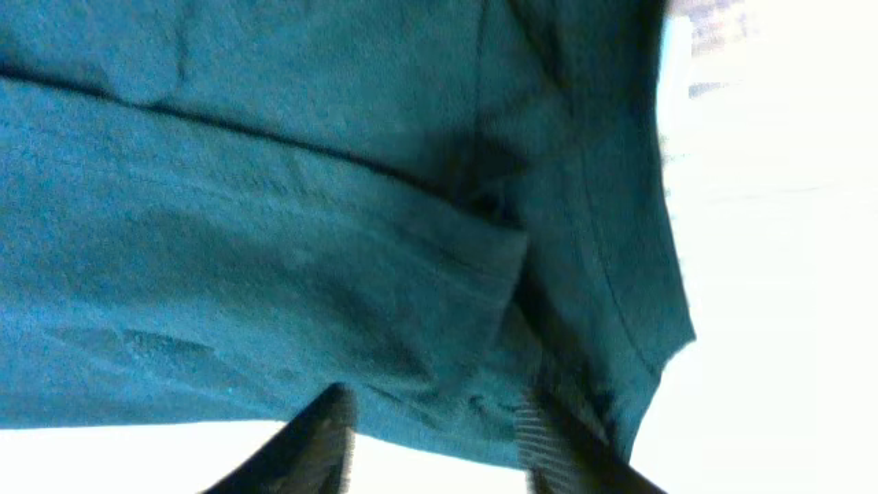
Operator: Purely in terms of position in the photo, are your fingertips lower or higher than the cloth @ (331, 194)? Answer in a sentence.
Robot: The fingertips are lower in the photo.
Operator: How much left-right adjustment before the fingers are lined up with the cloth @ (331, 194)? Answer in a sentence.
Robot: Laterally, the cloth @ (331, 194) lies away from the gripper tips by 0.026 metres left.
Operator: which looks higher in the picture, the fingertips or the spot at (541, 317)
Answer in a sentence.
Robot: The spot at (541, 317) is higher in the picture.
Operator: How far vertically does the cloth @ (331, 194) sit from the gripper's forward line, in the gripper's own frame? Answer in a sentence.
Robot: The gripper-frame vertical offset from the gripper line to the cloth @ (331, 194) comes out to 0.036 metres up.
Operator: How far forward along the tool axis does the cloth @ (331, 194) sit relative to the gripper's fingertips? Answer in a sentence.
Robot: Depth-wise, along the approach, the cloth @ (331, 194) lies in front of the fingers by 0.037 metres.
